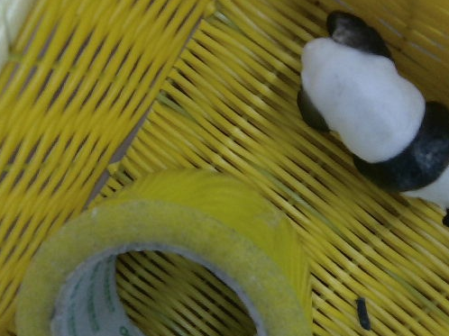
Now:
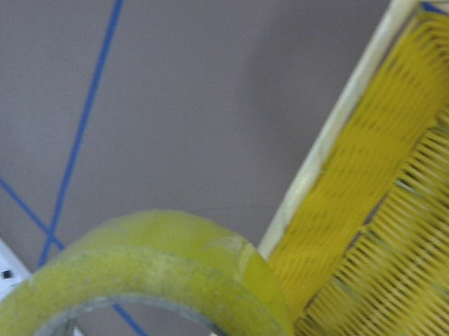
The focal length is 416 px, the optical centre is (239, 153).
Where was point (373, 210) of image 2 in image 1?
[127, 138]
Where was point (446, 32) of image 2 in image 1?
out of view
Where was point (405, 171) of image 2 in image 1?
[172, 81]
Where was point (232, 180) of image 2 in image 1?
out of view
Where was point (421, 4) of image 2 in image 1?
out of view
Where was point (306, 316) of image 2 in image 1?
hidden
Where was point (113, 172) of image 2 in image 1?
out of view
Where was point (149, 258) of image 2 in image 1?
moved
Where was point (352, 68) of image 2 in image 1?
out of view
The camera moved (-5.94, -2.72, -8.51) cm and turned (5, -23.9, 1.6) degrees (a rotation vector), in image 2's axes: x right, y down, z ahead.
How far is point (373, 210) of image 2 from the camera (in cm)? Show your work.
In image 1: (127, 138)
Lens distortion: small
Corrected for the turn = (127, 138) rotated by (-5, 23.9, -1.6) degrees = (304, 175)
Shift in x = 304 - 373 = -69 px
Pixels from centre = 304 - 239 = 65 px
Depth = (focal length * move right - pixels from centre * move ahead) / shift = (416 * (-5.94) - 65 * (-8.51)) / (-69) = (-2471.04 - (-553.15)) / (-69) = -1917.89 / (-69) = 27.8 cm
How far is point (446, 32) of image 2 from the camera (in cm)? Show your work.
In image 1: out of view, so can't triangulate
Depth by eye: about 20.2 cm
